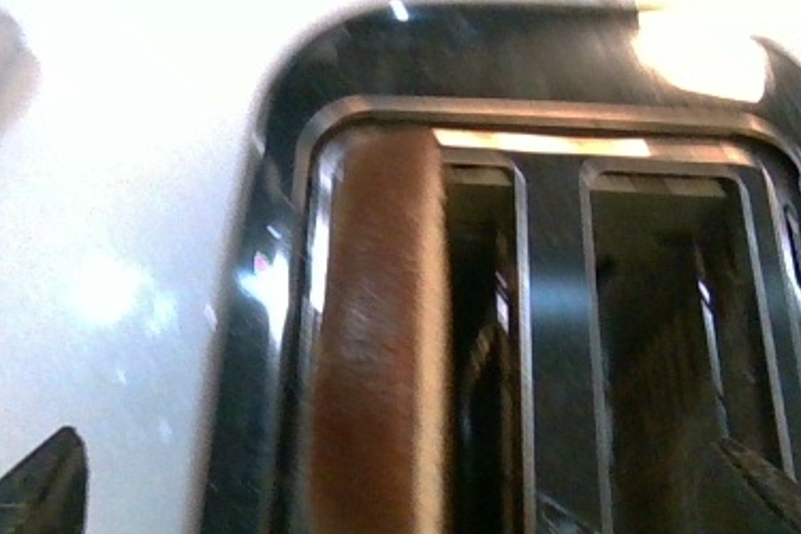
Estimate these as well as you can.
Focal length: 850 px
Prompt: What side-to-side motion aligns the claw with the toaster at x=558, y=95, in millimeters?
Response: 50 to the right

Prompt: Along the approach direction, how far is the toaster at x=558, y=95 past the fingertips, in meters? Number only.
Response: 0.128

